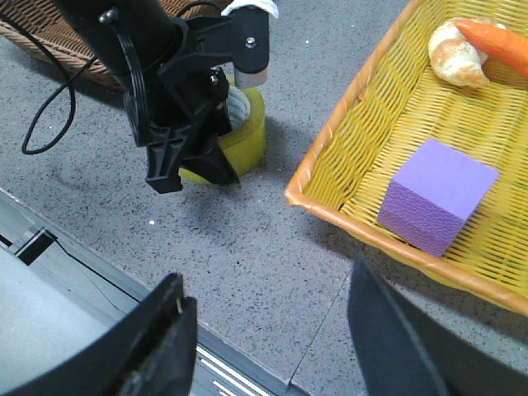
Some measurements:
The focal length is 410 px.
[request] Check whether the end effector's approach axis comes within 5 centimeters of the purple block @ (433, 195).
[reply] no
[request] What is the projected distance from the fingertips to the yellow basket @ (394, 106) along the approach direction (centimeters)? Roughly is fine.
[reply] 33 centimeters from the fingertips.
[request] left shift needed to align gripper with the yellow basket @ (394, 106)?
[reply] no
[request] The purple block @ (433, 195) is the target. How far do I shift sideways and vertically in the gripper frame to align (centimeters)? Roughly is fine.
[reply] You'd move 12 centimeters to the right and 4 centimeters down.
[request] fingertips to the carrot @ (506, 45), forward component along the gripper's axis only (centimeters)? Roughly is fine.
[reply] 34 centimeters more.
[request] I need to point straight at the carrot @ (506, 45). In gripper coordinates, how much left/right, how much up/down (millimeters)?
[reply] In the gripper frame, pointing the fingers straight at the carrot @ (506, 45) calls for a shift of 241 millimeters to the right and 61 millimeters up.
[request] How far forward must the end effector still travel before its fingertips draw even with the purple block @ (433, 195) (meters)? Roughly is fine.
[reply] The purple block @ (433, 195): 0.18 meters.
